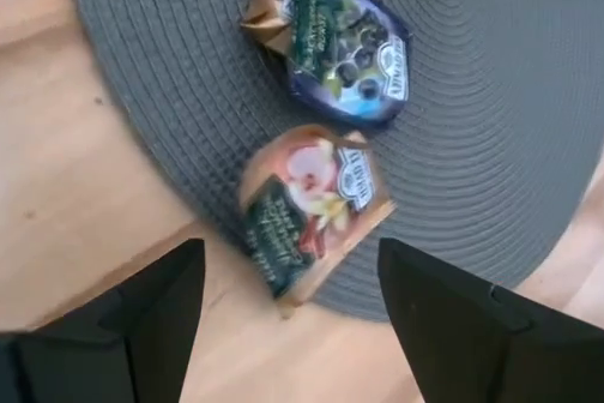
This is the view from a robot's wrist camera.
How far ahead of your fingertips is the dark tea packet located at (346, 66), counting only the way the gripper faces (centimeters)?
7.5 cm in the pointing direction.
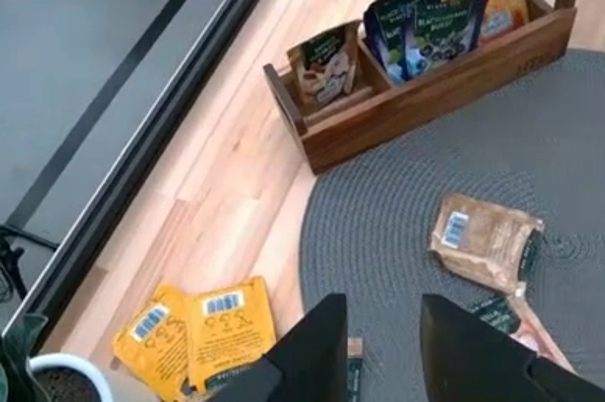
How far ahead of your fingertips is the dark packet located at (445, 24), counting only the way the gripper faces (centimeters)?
29.7 cm in the pointing direction.
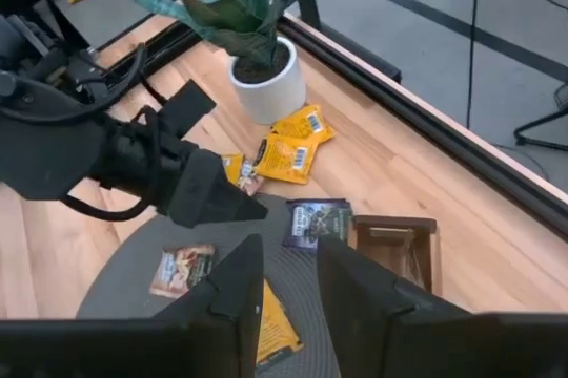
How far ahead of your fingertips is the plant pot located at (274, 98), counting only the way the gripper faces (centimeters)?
36.1 cm in the pointing direction.
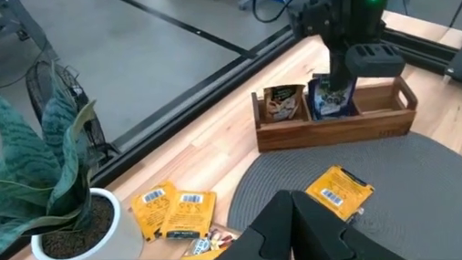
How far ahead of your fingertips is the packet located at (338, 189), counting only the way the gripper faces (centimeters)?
26.8 cm in the pointing direction.
